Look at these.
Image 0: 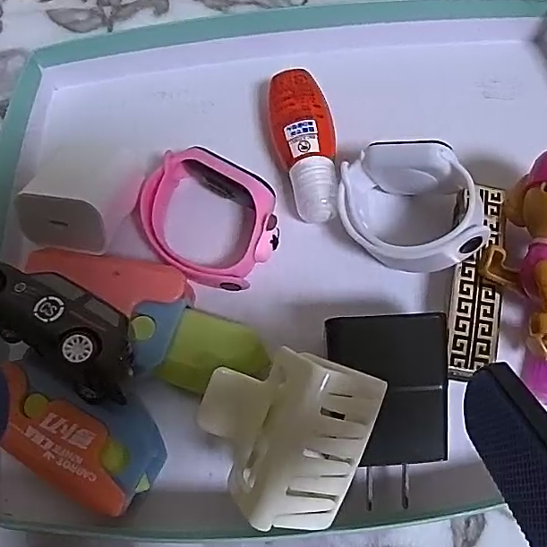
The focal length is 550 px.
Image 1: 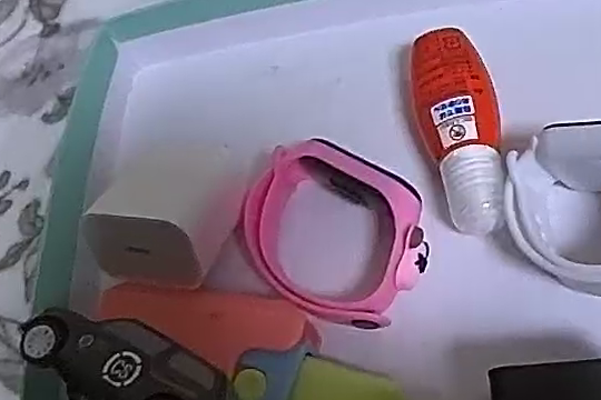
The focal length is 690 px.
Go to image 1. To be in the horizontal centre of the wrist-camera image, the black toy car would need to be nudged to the right.
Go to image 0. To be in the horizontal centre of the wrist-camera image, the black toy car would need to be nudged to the right.
